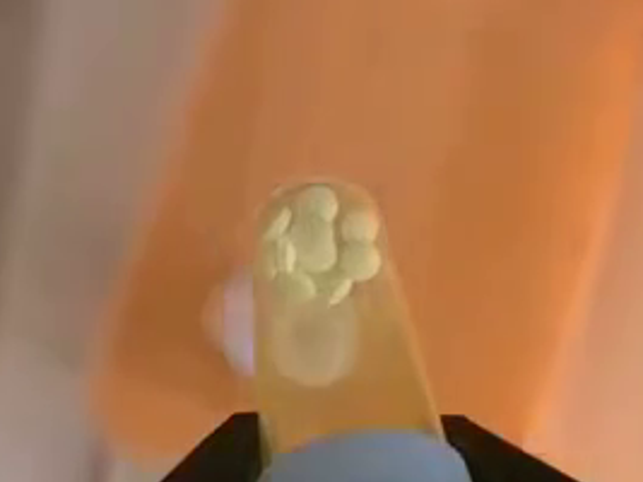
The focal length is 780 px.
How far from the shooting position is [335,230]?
11.1 cm

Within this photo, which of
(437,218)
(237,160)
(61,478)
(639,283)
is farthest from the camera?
(639,283)

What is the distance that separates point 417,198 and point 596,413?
116 mm

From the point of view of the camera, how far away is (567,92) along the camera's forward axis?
1.041ft

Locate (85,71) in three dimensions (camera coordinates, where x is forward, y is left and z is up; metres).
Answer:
(0.257, 0.077, 0.055)

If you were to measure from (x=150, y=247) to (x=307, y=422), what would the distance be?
0.612 feet

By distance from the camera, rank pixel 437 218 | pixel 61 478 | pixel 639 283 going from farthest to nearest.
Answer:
pixel 639 283
pixel 437 218
pixel 61 478

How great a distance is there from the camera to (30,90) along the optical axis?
25.1cm

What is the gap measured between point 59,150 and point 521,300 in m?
0.179

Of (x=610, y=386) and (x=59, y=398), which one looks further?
(x=610, y=386)

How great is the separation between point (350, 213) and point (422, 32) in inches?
7.92

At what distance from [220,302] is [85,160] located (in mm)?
65

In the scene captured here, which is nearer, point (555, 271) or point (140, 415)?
point (140, 415)

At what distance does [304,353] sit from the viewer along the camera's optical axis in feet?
0.308

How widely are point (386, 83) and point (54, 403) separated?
16.2 centimetres

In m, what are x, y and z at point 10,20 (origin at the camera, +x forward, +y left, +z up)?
(0.250, 0.099, 0.070)

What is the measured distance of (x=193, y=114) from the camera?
268mm

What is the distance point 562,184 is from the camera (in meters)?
0.315

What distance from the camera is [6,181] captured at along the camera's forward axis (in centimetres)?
24.7

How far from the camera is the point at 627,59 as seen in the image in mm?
327

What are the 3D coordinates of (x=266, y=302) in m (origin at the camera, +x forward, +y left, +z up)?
(0.105, 0.008, -0.008)

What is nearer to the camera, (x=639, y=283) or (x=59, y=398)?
(x=59, y=398)

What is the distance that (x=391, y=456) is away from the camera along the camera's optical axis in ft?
0.251
